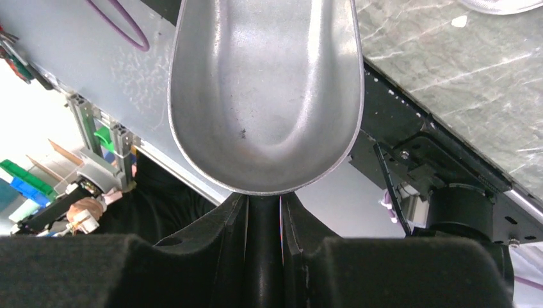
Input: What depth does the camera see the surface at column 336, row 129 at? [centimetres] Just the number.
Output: 13.3
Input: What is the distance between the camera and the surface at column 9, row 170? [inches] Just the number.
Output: 50.5
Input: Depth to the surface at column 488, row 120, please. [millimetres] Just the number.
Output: 264
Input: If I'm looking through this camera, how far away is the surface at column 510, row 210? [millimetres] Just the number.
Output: 317
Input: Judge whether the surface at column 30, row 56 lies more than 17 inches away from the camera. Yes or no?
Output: Yes
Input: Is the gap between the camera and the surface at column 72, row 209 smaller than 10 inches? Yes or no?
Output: No
